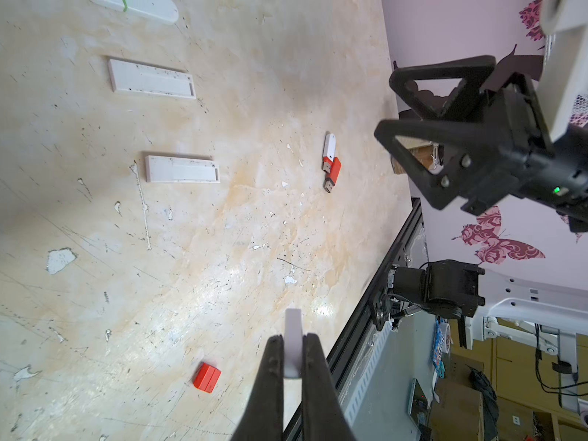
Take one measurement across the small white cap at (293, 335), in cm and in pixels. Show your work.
Real size ≈ 2.7 cm
Endpoints: (293, 308), (293, 379)
Size in the image = 379 − 308 = 71 px
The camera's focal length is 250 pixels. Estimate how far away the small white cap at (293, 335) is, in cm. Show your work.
Distance = focal length × real size / size in the image = 250 × 2.7 / 71 = 9.5 cm
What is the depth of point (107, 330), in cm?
15.4
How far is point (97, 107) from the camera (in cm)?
15.2
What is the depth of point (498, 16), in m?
0.49
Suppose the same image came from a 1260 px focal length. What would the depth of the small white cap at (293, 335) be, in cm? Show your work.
Distance = focal length × real size / size in the image = 1260 × 2.7 / 71 = 47.9 cm
